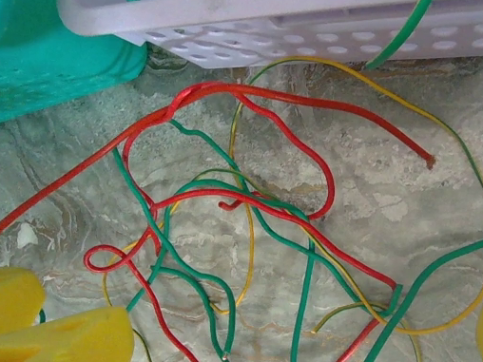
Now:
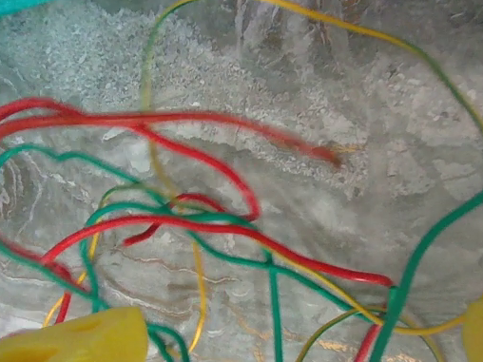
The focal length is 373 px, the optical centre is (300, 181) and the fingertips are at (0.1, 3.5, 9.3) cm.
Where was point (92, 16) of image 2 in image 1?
[134, 98]
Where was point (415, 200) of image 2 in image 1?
[363, 222]
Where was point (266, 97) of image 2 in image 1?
[258, 153]
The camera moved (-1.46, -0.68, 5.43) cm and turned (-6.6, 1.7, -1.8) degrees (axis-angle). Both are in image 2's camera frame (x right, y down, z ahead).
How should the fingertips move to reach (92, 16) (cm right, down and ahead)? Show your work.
In image 1: (134, 98)
Lens distortion: small
Without the rotation = (134, 98) rotated by (6.6, -1.7, 1.8) degrees = (118, 44)
Parallax in y = 44 - 16 = 28 px
Pixels from centre = 44 - 181 = -137 px
Depth = (focal length * move down - pixels from centre * move ahead) / parallax = (373 * (-0.68) - (-137) * 5.43) / 28 = (-253.64 - (-743.91)) / 28 = 490.27 / 28 = 17.5 cm
Right of the camera ~ -9.9 cm
Down from the camera ~ -7.9 cm
Offset = (right, down, depth) - fingertips = (-9.9, -7.9, 17.5) - (0.1, 3.5, 9.3) = (-10.0, -11.4, 8.2) cm
Is that point where the fingertips would close? no
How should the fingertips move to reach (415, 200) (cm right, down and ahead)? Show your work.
In image 1: (363, 222)
Lens distortion: small
Without the rotation = (363, 222) rotated by (6.6, -1.7, 1.8) degrees = (351, 181)
Parallax in x = 351 - 415 = -64 px
Pixels from centre = 351 - 300 = 51 px
Depth = (focal length * move right - pixels from centre * move ahead) / parallax = (373 * (-1.46) - 51 * 5.43) / (-64) = (-544.58 - 276.93) / (-64) = -821.51 / (-64) = 12.8 cm
Right of the camera = (x - centre x) * depth / focal length = (415 - 300) * 12.8 / 373 = 3.9 cm
Down from the camera = (y - centre y) * depth / focal length = (200 - 181) * 12.8 / 373 = 0.7 cm
Offset = (right, down, depth) - fingertips = (3.9, 0.7, 12.8) - (0.1, 3.5, 9.3) = (3.8, -2.8, 3.5) cm
Is that point where the fingertips would close? no
